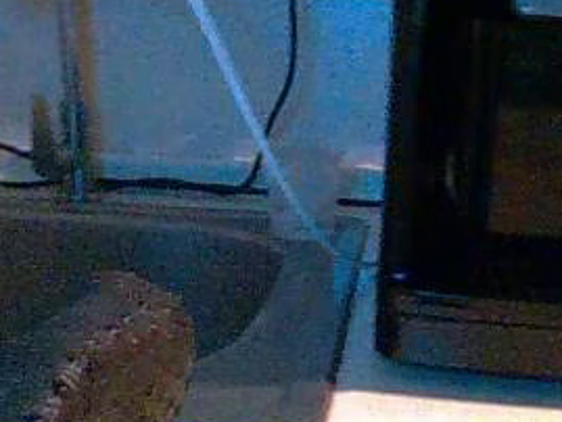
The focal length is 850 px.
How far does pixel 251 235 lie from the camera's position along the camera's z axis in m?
0.702

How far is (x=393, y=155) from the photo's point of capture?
0.407 meters

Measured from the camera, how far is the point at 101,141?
2.746 feet

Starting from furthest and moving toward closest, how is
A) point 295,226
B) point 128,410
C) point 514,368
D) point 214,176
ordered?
point 214,176, point 295,226, point 514,368, point 128,410

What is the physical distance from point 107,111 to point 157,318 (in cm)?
75.7

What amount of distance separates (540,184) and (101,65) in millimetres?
508

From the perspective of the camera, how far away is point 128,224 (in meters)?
0.740

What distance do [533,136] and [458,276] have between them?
0.268 feet

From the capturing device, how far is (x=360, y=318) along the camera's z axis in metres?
0.511

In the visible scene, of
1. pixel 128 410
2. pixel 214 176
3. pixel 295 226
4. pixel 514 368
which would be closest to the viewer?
pixel 128 410

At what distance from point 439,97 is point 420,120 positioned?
0.017 metres

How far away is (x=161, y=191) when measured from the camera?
828 mm

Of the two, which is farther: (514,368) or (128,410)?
(514,368)

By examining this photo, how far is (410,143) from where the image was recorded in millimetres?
402

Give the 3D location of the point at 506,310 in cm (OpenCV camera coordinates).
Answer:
(10.8, 4.8, 39.5)

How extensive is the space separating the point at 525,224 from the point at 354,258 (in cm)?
20.6

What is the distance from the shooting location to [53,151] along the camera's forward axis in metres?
0.774

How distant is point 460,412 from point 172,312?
31.3cm

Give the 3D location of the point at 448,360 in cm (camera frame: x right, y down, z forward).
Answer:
(8.3, 7.4, 41.0)

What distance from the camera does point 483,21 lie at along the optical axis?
1.322 ft

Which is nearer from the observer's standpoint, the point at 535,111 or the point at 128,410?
the point at 128,410

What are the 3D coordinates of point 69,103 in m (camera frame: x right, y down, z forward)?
(-0.183, -0.094, 0.771)

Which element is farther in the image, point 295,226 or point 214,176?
point 214,176
